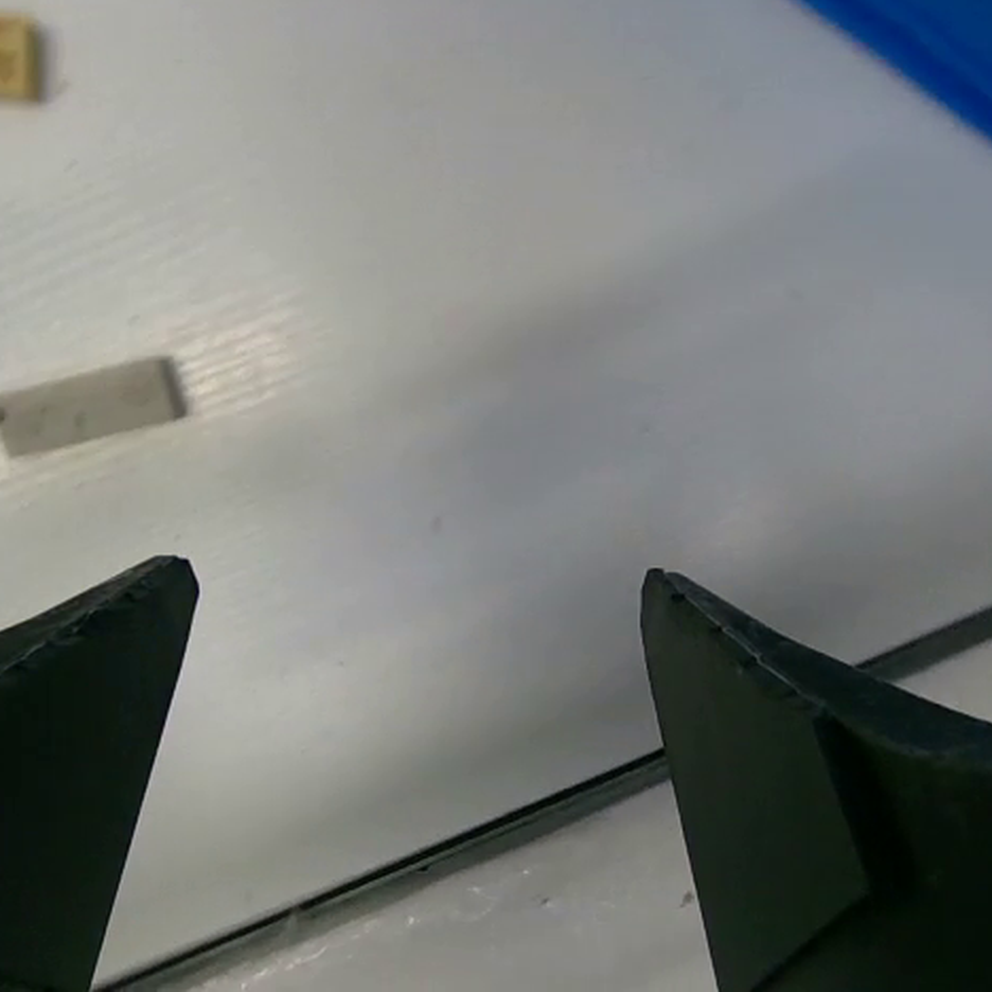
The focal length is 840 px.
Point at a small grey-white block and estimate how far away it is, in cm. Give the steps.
Pixel: (113, 399)
Edges: (79, 376), (94, 440)
Size in pixels = √((94 - 79)² + (440 - 376)²) = 66 px
True size ≈ 2.0 cm
Depth = focal length · true size / size in pixels = 840 · 2.0 / 66 = 25.5 cm
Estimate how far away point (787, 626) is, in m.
0.300
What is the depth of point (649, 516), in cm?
28.9
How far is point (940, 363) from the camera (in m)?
0.292
